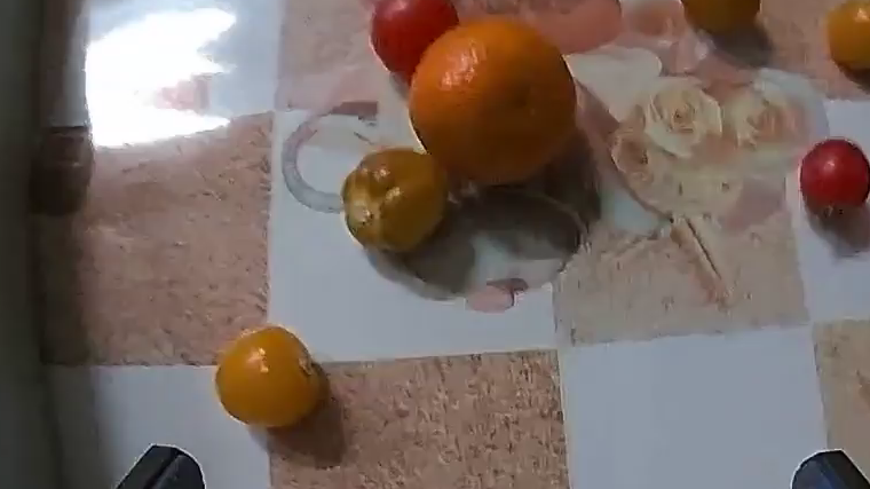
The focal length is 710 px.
For this image, determine the depth of the big orange at (489, 95). I need it in millimeters. Number only. -> 144
Give me the width of the big orange at (489, 95), please. I need it in millimeters. Number only. -> 36
Not the pixel distance, the real one: how far is the big orange at (489, 95) from the red tomato at (406, 23), in millimeters? Number only. -> 37
